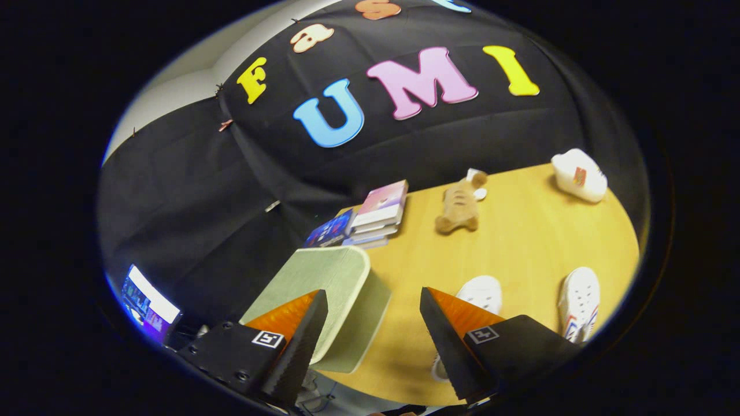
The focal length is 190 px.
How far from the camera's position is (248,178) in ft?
3.218

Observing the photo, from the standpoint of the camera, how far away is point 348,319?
272 mm

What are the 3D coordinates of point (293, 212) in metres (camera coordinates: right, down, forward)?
(-0.508, -0.022, 1.122)

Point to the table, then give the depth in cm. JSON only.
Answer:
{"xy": [520, 242], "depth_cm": 33.8}

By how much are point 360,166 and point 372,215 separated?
0.366m

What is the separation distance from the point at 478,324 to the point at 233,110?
144.0 centimetres

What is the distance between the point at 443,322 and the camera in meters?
0.090

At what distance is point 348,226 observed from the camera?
2.226 feet

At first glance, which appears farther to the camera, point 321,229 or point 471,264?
point 321,229

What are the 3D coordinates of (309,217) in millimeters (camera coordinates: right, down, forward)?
(-411, 15, 1150)

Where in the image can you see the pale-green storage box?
[339, 271]

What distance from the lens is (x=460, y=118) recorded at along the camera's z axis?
22.58 inches

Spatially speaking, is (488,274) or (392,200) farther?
(392,200)

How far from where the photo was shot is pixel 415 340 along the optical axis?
27.4 centimetres

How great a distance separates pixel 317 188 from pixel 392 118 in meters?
0.603

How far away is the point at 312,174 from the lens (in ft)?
3.100

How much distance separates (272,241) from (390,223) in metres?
0.827

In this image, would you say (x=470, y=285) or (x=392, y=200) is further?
(x=392, y=200)

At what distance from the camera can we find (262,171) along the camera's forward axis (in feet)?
3.281
